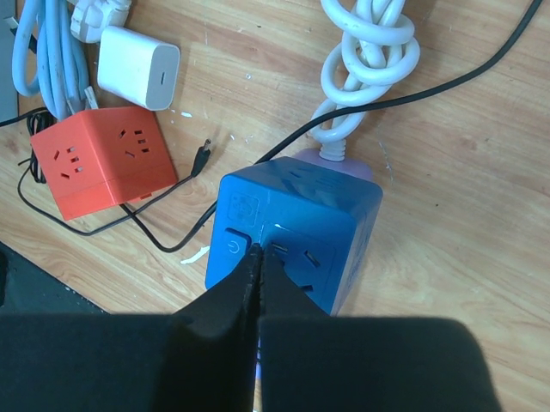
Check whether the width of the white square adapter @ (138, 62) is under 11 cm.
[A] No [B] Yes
[B] Yes
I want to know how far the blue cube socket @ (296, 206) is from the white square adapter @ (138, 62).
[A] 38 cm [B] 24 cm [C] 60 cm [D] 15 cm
[D] 15 cm
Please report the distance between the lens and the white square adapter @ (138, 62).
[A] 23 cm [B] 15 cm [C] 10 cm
[A] 23 cm
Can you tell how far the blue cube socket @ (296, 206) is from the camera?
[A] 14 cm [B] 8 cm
[A] 14 cm
